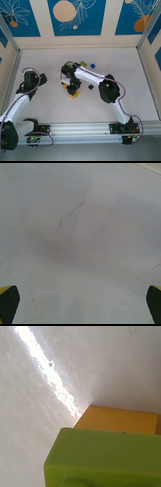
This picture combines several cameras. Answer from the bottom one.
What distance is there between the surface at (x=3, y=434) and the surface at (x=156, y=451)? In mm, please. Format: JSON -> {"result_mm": 99}
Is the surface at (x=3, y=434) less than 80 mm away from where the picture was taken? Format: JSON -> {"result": false}
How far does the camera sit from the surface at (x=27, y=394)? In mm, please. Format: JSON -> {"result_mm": 142}
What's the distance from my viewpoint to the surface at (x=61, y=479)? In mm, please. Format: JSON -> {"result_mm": 75}
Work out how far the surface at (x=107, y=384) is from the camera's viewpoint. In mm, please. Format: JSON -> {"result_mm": 128}
